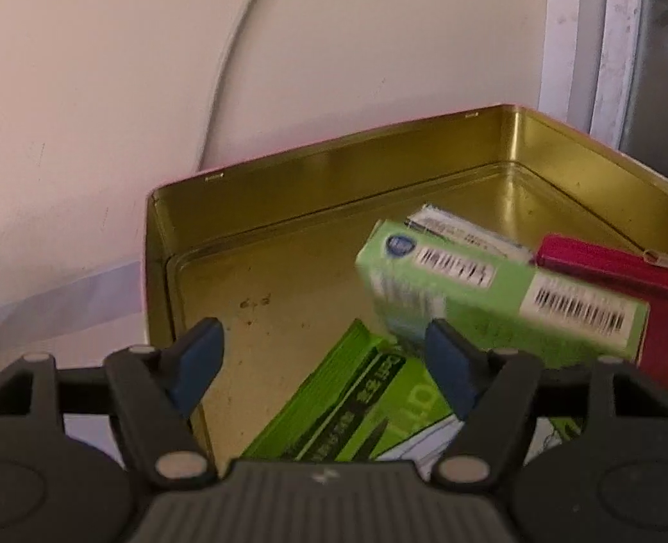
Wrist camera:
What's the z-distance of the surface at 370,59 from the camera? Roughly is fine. 0.35 m, roughly.
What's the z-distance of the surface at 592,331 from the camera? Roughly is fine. 0.15 m, roughly.
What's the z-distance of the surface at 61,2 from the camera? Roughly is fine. 0.23 m, roughly.
